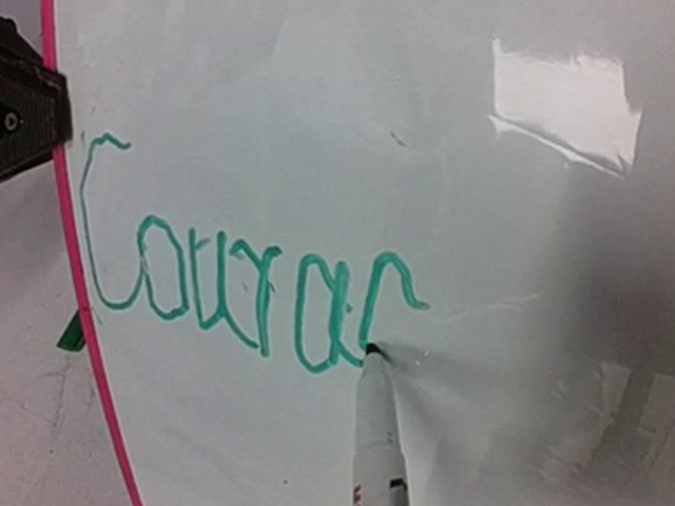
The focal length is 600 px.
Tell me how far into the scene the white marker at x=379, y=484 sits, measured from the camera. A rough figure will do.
Estimated at 10 centimetres.
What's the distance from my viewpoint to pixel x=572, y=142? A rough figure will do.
10 centimetres or so.
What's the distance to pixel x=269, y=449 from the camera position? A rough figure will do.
Close to 17 centimetres.
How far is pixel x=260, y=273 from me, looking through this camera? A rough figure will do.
Pixel x=260, y=273 sits about 15 centimetres away.
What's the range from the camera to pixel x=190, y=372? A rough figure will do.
Maybe 18 centimetres.
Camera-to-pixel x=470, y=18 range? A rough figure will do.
Depth: 10 centimetres.
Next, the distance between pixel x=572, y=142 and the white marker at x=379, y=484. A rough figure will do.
Estimated: 7 centimetres.
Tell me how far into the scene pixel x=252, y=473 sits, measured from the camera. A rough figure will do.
18 centimetres from the camera.
